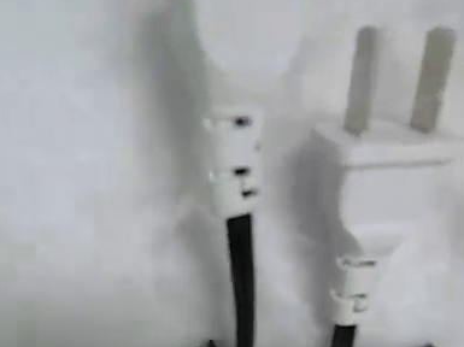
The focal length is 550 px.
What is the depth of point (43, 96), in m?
0.09
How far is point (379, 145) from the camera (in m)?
0.09
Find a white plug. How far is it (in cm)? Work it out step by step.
Location: (381, 165)
Edge pixels: (320, 178), (440, 170)
Span in pixels = √((440 − 320)² + (178 − 170)²) = 120 px
Real span ≈ 1.9 cm
Depth = focal length × real span ÷ span in pixels = 550 × 1.9 ÷ 120 = 8.7 cm
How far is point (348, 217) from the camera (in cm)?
9.3
